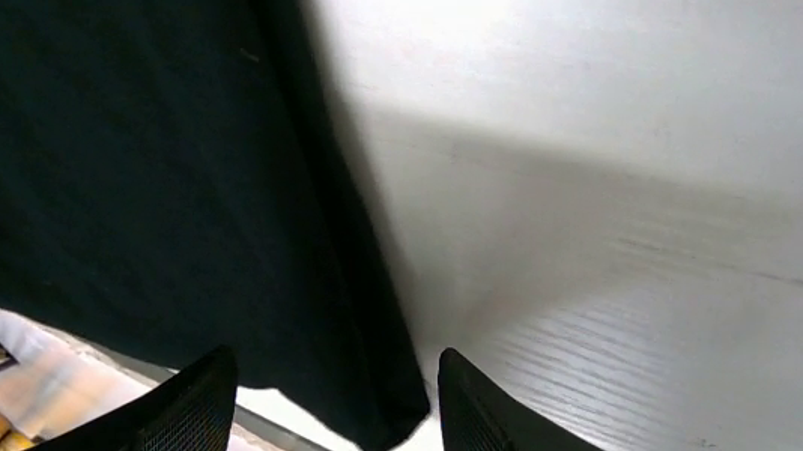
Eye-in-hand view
required lateral move for the black cloth @ (112, 158):
left
fingertips to the black cloth @ (112, 158) along approach axis:
4.6 cm
